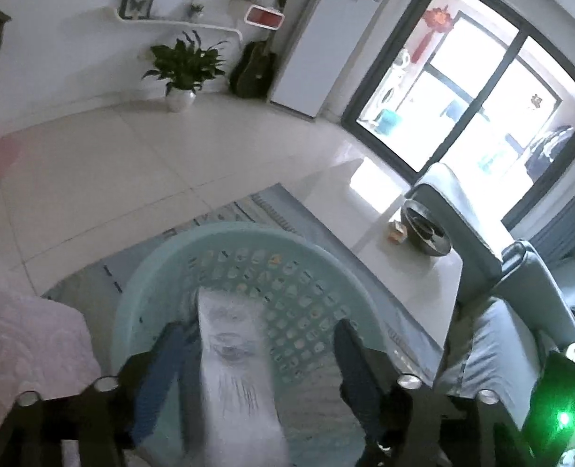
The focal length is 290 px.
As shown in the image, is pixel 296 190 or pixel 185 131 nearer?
pixel 296 190

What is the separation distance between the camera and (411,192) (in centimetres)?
158.8

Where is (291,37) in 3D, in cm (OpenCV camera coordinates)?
(7.9, -167.2, 203.9)

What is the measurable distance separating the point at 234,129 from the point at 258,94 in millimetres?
758

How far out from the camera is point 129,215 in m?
0.982

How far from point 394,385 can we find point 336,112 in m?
2.899

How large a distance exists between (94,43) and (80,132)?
0.515m

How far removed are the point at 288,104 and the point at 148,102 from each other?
47.48 inches

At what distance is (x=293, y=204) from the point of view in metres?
0.825

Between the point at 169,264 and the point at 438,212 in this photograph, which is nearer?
the point at 169,264

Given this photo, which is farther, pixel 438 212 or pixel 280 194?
pixel 438 212

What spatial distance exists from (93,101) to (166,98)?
0.482m

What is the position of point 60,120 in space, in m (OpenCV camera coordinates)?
(-1.230, -0.666, 1.137)

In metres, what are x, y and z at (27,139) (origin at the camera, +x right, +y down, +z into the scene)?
(-1.285, -0.516, 0.948)

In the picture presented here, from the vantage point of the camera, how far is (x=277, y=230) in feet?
0.984

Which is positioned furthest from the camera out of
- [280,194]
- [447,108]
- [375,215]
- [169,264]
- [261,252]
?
[447,108]

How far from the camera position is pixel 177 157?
1.327 meters

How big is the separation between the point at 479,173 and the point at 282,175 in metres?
2.119

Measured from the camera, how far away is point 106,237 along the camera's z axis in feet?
2.879

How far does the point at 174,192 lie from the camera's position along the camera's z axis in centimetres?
116.3

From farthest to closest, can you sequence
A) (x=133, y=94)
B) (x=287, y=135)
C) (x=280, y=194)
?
(x=287, y=135) → (x=133, y=94) → (x=280, y=194)

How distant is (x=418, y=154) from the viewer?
9.225 ft

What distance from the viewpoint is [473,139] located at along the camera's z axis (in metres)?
2.275
